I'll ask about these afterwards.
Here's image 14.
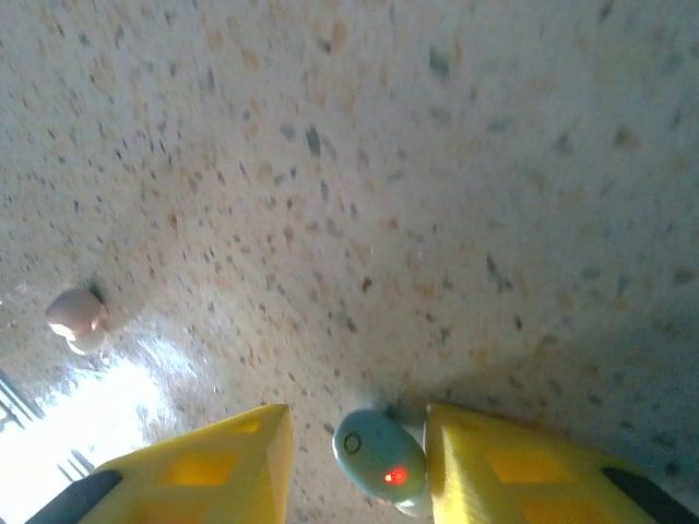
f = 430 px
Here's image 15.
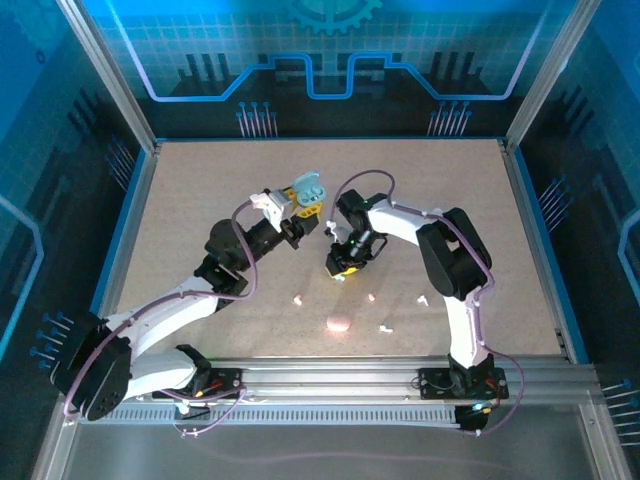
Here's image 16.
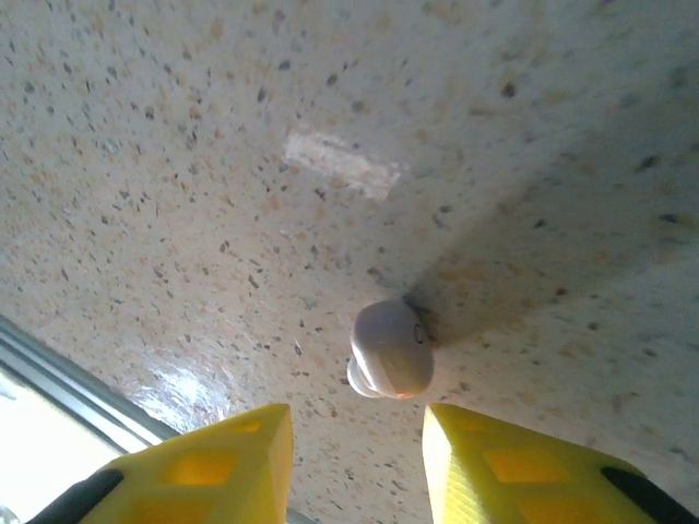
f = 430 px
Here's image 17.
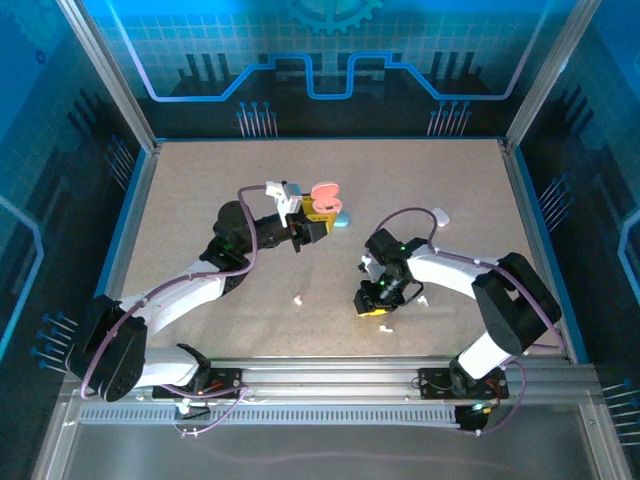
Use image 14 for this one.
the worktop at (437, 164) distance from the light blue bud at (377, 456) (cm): 6.0
